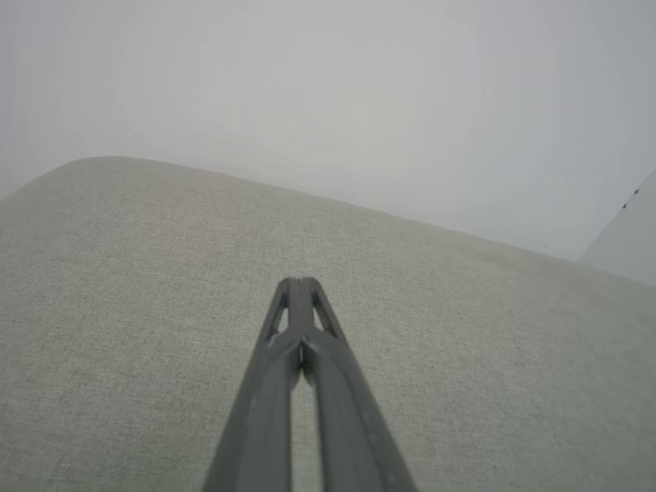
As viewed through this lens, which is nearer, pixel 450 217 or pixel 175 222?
pixel 175 222

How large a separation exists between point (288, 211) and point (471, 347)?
25.0 cm

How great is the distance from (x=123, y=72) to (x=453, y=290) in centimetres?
62.0

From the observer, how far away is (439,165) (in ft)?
2.207

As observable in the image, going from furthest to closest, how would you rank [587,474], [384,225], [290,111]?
[290,111] → [384,225] → [587,474]

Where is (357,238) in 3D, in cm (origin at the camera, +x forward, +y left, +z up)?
(40.1, -3.3, 0.9)

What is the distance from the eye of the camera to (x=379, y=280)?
0.341 metres

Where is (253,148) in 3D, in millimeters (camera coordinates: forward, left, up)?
(625, 144, 187)

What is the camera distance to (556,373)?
297mm

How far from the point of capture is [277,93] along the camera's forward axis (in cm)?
57.4

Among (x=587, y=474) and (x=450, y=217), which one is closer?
(x=587, y=474)

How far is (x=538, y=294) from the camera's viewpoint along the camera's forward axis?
392 mm

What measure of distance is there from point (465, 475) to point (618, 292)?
40.1 centimetres

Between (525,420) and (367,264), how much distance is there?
183 millimetres

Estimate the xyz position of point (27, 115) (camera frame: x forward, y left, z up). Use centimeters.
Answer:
(54.8, 55.4, 24.1)

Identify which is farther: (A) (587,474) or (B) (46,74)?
(B) (46,74)

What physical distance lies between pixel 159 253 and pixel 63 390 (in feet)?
0.456

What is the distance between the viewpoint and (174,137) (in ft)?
1.972

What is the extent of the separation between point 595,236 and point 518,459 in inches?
30.65

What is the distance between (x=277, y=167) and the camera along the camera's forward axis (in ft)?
2.129

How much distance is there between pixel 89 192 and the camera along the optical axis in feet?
1.156

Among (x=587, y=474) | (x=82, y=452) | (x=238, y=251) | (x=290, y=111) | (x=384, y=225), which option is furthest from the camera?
(x=290, y=111)

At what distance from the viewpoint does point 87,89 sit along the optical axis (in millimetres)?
540
